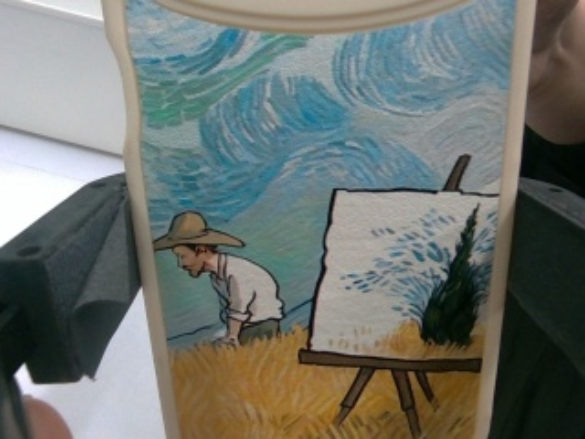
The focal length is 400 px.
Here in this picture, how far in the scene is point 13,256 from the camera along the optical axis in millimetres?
59

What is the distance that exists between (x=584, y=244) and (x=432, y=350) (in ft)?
0.12

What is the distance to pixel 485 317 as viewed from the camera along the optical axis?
0.272 feet

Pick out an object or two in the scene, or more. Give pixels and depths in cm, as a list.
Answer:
- case [326,227]: 7.7 cm

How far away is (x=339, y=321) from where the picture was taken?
82 millimetres

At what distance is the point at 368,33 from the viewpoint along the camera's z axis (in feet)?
0.23

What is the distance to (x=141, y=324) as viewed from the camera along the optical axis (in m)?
0.19

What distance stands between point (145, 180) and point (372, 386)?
0.06 m

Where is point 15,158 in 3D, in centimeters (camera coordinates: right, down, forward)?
(-19.0, -4.2, 27.5)

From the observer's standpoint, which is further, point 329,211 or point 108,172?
point 108,172

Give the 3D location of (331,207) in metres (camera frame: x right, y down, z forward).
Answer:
(0.008, -0.002, 0.076)

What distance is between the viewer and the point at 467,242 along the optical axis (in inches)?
3.11

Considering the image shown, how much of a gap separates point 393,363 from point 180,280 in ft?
0.16

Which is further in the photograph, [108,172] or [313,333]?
[108,172]

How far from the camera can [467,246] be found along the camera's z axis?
79 mm

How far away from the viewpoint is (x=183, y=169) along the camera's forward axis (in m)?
0.07

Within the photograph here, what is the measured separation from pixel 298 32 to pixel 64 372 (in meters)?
0.07

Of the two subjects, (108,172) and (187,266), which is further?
(108,172)
